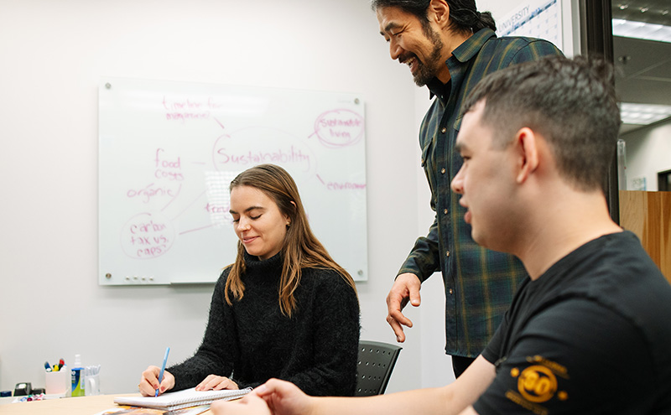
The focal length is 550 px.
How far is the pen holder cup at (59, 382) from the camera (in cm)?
259.6
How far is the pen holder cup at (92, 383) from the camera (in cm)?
261.5
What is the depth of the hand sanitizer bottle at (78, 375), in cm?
258.6
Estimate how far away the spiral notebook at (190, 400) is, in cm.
135.8
